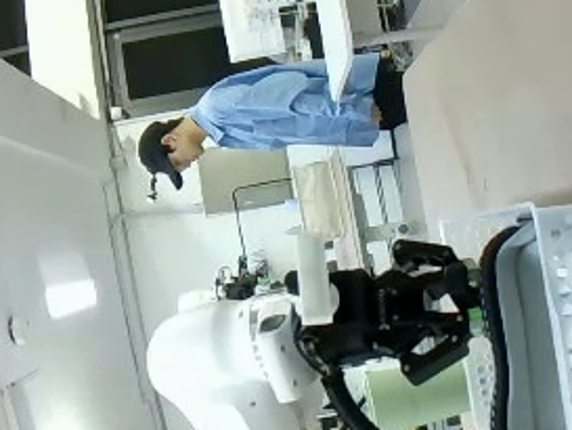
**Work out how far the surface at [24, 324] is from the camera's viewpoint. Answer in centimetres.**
343.1 cm

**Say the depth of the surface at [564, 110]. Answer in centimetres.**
53.9 cm

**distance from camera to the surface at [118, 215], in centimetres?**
510.8 cm

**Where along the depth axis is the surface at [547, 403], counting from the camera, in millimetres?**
475 mm

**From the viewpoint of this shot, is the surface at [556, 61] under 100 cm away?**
Yep

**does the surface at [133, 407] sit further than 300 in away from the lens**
Nope

